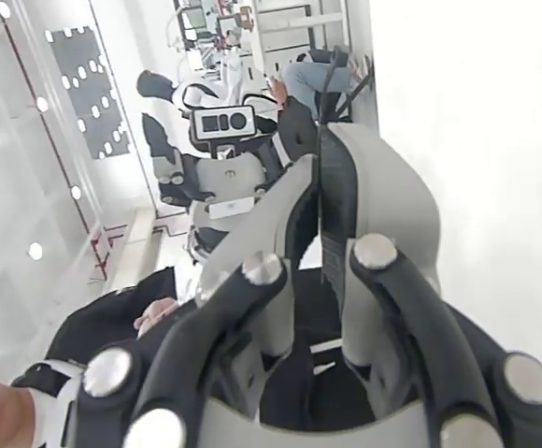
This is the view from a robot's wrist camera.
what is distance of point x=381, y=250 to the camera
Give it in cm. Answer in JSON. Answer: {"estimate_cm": 8.6}
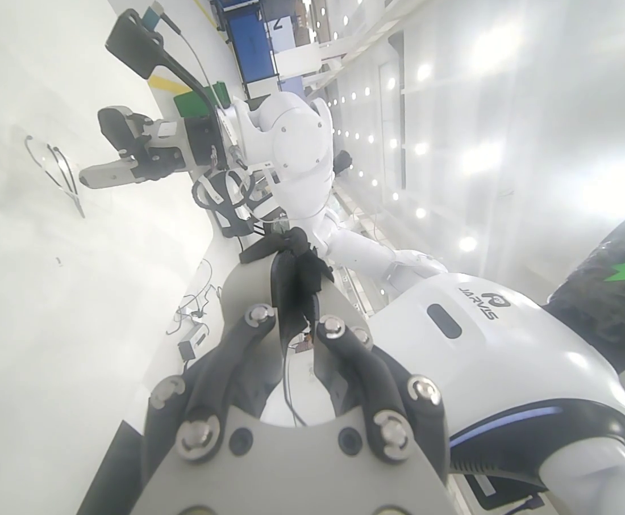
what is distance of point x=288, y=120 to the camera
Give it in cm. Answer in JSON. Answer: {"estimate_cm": 29.6}
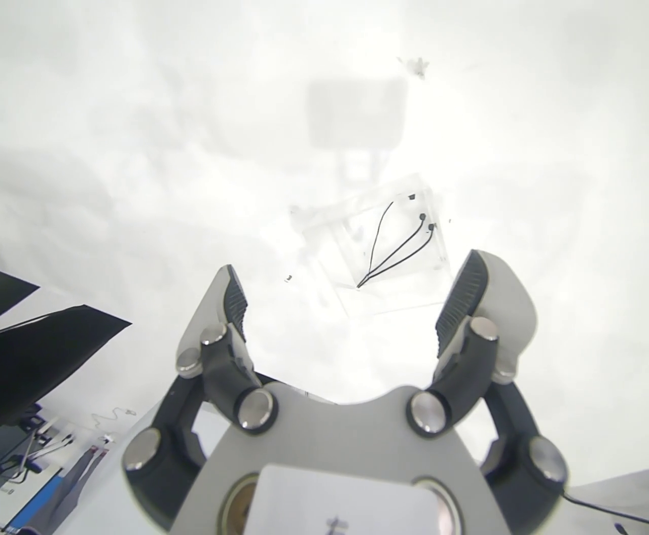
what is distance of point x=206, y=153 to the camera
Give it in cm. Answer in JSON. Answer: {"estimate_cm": 19.2}
